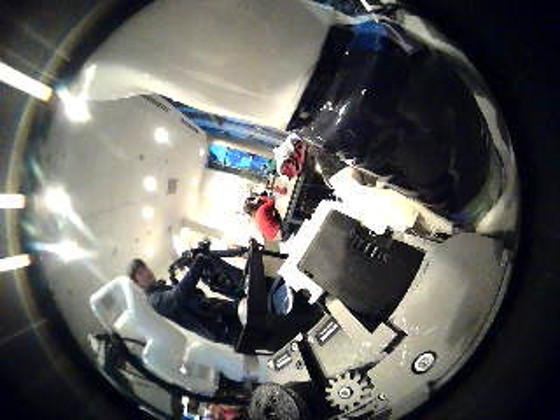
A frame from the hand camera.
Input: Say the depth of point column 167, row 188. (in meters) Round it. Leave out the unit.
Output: 3.6
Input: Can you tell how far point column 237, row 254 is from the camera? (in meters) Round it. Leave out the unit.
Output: 1.4
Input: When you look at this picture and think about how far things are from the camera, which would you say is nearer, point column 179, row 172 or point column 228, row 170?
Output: point column 179, row 172
